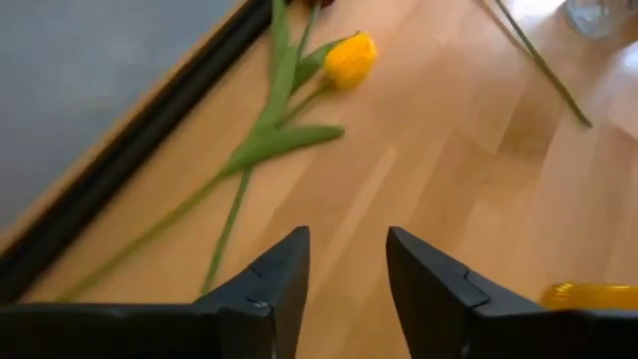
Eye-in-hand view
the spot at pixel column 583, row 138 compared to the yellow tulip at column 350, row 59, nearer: yellow tulip at column 350, row 59
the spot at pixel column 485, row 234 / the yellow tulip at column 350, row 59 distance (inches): 7
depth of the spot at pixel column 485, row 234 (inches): 11
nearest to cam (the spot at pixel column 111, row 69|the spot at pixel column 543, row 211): spot at pixel column 111, row 69
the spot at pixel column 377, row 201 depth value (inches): 10
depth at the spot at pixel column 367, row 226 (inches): 10
